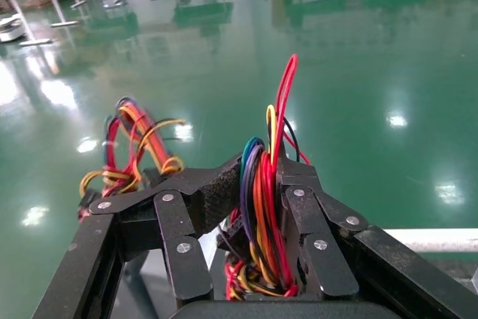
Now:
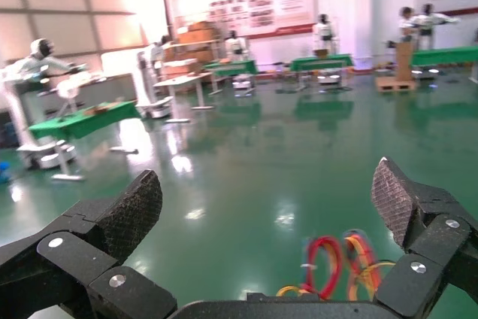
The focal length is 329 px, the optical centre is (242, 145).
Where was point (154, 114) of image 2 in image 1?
[1, 37]
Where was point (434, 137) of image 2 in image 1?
[307, 31]
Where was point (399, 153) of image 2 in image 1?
[280, 52]
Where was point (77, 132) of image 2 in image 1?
out of view
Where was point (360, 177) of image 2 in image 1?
[242, 79]
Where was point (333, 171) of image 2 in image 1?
[216, 76]
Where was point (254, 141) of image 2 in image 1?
[132, 56]
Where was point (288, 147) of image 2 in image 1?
[170, 58]
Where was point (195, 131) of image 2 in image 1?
[63, 52]
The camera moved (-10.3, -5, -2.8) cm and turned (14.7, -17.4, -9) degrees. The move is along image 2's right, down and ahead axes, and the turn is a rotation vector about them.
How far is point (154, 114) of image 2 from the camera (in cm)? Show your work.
Same point in image 1: (1, 37)
Lens distortion: small
Corrected for the turn = (1, 37) rotated by (-14.7, 17.4, 9) degrees = (147, 112)
Disparity in x = 147 - 154 = -7 px, too small to triangulate
Estimated depth ≈ 519.0 cm
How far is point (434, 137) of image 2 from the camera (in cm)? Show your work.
Same point in image 1: (307, 31)
Lens distortion: small
Corrected for the turn = (307, 31) rotated by (-14.7, 17.4, 9) degrees = (427, 132)
Disparity in x = 427 - 434 = -7 px, too small to triangulate
Estimated depth ≈ 326.4 cm
